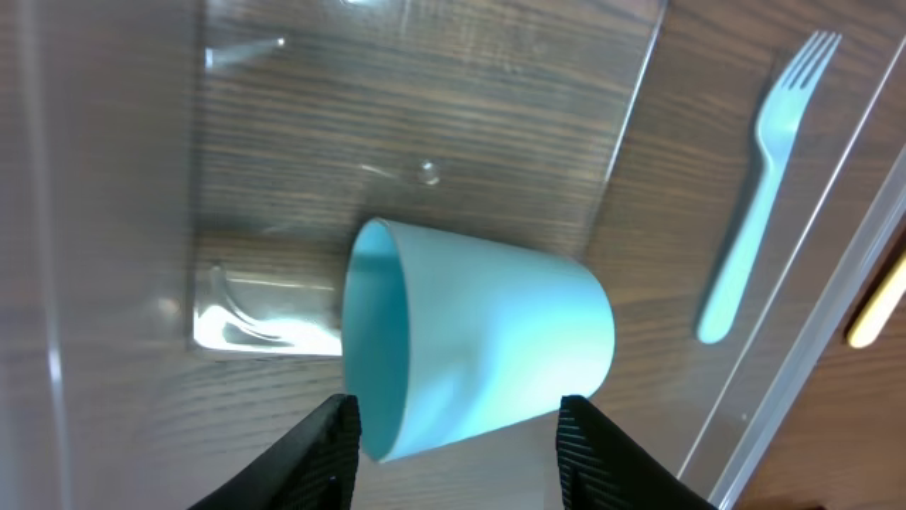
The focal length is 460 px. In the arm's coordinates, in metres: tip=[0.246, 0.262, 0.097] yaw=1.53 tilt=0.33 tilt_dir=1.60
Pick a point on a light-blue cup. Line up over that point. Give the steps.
Light-blue cup: pixel (482, 340)
Spot straight below the gripper: (373, 257)
Offset right in the image ~ 0.021 m
Offset up in the image ~ -0.006 m
Image right, in the arm's axes = (cos(yaw), sin(yaw)) = (cos(1.53), sin(1.53)) = (0.041, 0.999)
Image up, in the arm's axes = (-sin(yaw), cos(yaw)) = (-0.999, 0.041)
Move = offset right * image right + offset up * image up = 0.021 * (0.041, 0.999) + (-0.006) * (-0.999, 0.041) = (0.007, 0.021) m
Target = tip + move = (0.246, 0.262) + (0.007, 0.021) = (0.253, 0.283) m
Distance to move = sqrt(0.007**2 + 0.021**2) = 0.022 m
Lined up to begin with (within 0.02 m)? 0.022 >= 0.02, so no
